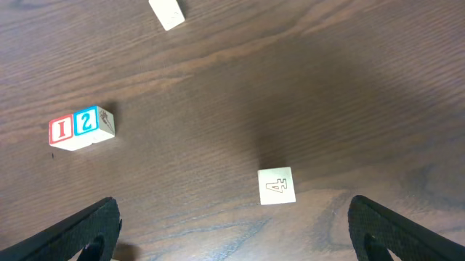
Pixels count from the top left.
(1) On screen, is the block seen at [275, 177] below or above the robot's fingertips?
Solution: In the shot, the block seen at [275, 177] is above the robot's fingertips.
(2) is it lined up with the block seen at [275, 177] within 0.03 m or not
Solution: no
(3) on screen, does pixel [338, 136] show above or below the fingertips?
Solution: Pixel [338, 136] appears above the fingertips in the picture.
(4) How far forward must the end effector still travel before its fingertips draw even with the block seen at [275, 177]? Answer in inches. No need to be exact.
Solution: Looking down the gripper's axis, the fingertips are behind the block seen at [275, 177] by 4 in.
